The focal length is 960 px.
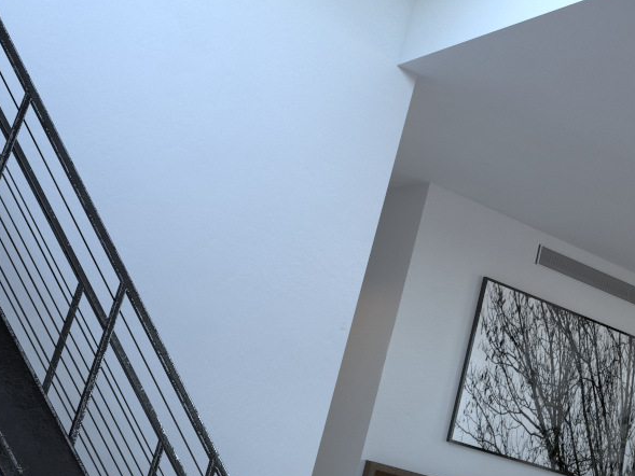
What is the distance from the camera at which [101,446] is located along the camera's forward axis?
14.3 ft

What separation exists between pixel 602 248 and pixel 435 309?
5.31 ft

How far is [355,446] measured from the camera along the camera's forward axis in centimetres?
699

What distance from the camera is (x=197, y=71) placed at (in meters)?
4.65

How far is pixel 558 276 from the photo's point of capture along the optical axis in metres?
7.86

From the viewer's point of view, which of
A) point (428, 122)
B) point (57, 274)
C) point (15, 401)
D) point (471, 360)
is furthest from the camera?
point (471, 360)

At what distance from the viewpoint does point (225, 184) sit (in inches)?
185

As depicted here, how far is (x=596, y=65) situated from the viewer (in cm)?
453

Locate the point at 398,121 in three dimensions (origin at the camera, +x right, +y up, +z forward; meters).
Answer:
(0.44, 0.64, 5.21)

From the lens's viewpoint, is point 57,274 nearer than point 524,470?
Yes

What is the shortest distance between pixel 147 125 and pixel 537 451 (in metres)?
4.58

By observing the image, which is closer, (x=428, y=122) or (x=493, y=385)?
(x=428, y=122)

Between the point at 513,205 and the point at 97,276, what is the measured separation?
3.83m

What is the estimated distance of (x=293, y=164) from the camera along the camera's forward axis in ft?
16.0

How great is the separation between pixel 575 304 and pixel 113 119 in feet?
15.7

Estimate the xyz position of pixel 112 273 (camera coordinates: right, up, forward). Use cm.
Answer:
(-93, -15, 442)

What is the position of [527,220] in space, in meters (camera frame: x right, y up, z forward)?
(1.68, 0.14, 7.58)

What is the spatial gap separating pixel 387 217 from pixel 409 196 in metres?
0.29

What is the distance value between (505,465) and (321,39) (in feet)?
13.2

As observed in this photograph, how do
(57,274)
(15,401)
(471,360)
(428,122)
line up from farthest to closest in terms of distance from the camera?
1. (471,360)
2. (428,122)
3. (57,274)
4. (15,401)

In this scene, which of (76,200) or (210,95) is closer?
(76,200)

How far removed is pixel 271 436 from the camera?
4.77 meters

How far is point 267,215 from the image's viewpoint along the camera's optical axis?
480cm
